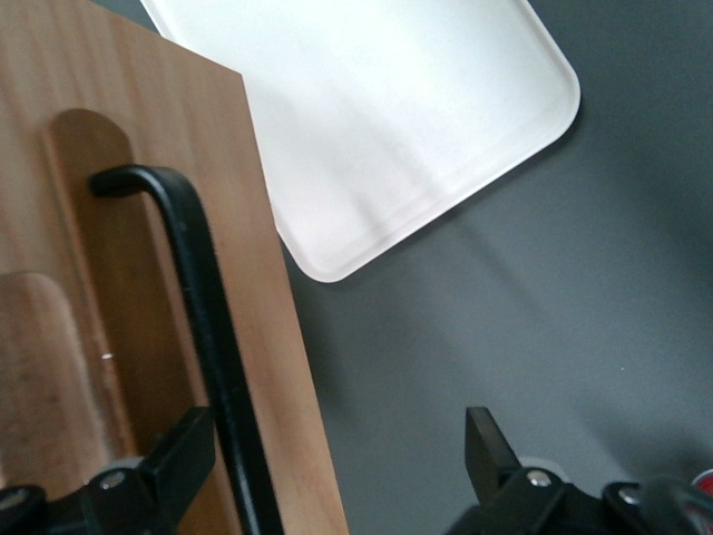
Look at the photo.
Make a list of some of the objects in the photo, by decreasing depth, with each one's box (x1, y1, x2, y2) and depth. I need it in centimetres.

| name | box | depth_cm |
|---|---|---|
| white plastic tray | [143, 0, 579, 282] | 36.2 |
| wooden board with handle | [0, 0, 348, 535] | 16.9 |

